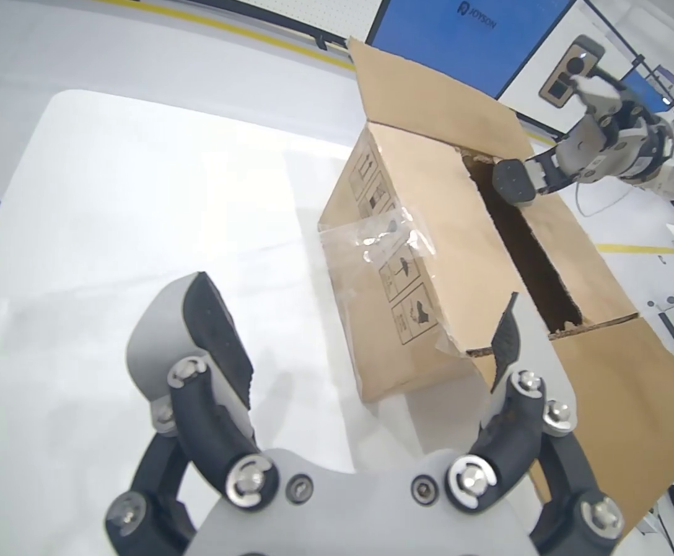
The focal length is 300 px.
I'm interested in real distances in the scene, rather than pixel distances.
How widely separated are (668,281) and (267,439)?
4.15 meters

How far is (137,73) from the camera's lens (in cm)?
135.0

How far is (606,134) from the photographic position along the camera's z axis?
0.24m

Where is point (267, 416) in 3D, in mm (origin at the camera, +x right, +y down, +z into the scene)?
(-64, 127, 273)

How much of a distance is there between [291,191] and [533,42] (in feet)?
10.30

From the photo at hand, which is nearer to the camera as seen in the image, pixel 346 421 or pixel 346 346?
pixel 346 421

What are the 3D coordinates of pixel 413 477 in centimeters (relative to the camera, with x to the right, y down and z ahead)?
(1.5, 4.1, 5.8)

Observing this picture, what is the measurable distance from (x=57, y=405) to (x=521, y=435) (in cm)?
31.0

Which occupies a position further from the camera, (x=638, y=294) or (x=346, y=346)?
(x=638, y=294)

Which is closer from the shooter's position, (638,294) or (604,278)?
(604,278)

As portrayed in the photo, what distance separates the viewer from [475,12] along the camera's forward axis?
2015 millimetres

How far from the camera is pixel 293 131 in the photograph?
155.2 cm

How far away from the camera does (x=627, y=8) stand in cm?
311.1

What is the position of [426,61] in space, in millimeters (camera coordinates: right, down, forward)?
(711, -1744, 2287)

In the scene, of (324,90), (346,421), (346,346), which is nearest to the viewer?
(346,421)

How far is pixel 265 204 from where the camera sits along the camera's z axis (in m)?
0.40

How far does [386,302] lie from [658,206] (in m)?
6.11

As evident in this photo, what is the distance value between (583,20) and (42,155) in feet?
11.89

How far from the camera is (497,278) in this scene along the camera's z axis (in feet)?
0.76

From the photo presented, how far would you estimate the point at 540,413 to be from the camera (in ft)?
0.24

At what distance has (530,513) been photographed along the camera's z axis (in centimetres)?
30.0

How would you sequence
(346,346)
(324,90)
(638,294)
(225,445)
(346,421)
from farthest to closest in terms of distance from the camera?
(638,294) > (324,90) > (346,346) > (346,421) > (225,445)

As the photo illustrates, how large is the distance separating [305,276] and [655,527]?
185.5 cm
